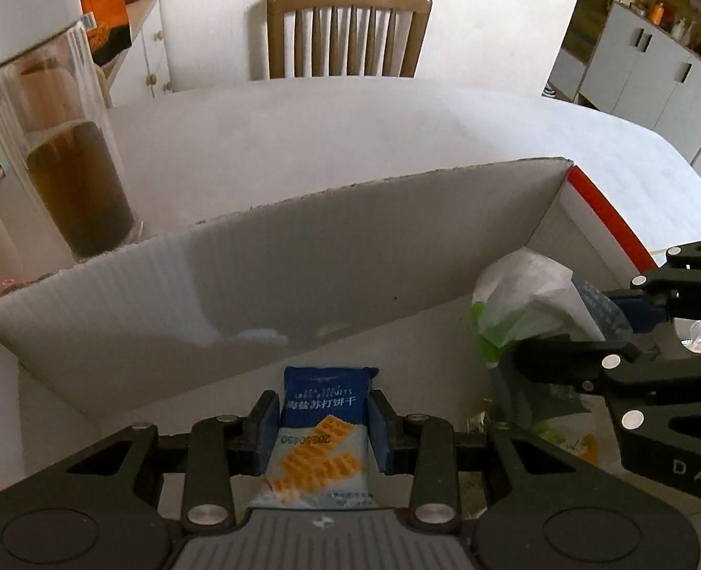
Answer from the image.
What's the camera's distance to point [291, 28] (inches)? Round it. 30 inches.
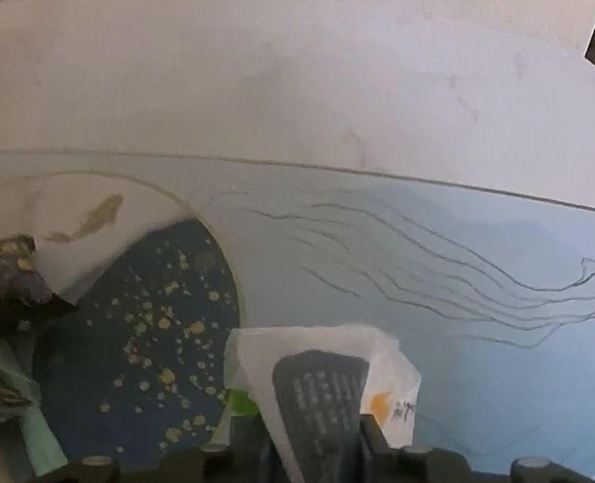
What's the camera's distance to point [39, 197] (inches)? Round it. 12 inches.
